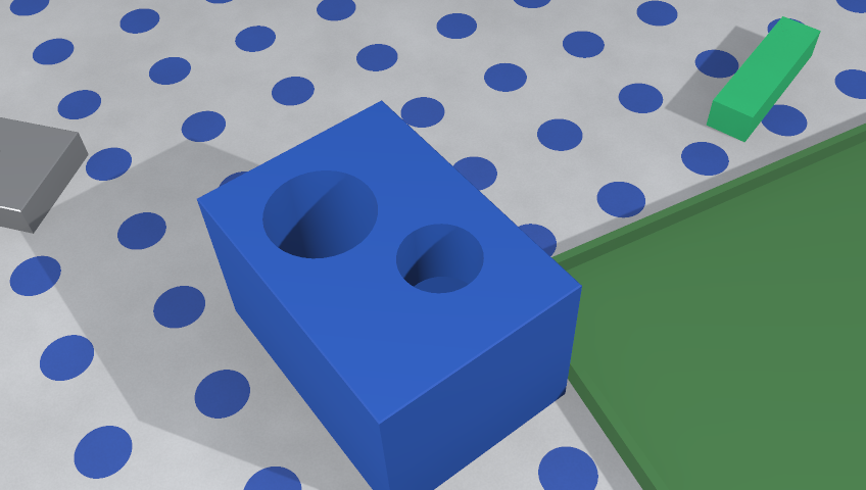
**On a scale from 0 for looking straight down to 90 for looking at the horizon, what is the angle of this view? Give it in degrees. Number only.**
38

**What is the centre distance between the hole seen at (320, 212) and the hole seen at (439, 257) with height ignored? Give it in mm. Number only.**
46

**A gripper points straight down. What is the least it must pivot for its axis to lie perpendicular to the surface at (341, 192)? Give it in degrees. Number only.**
90

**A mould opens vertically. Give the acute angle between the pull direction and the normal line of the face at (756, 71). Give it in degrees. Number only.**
0

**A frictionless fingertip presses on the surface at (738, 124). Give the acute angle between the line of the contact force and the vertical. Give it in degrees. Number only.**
90

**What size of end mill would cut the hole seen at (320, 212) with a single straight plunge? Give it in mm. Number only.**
40

